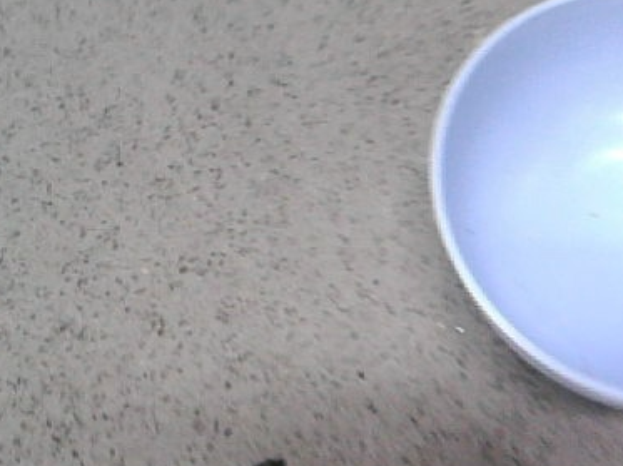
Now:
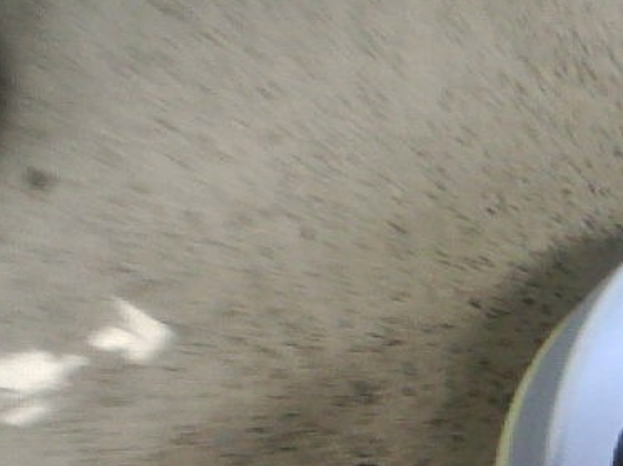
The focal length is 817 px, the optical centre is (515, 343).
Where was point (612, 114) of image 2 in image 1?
out of view
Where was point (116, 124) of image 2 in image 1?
out of view
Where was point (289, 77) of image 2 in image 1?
out of view
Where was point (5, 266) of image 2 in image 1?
out of view
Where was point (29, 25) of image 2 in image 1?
out of view
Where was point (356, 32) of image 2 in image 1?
out of view
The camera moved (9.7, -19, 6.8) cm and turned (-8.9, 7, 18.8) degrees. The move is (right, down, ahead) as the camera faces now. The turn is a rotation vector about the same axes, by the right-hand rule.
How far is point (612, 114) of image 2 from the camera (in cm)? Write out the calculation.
Same point in image 1: out of view, so can't triangulate
Depth by eye ≈ 26.0 cm
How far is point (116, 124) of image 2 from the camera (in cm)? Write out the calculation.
Same point in image 1: out of view, so can't triangulate
Depth by eye ≈ 24.3 cm
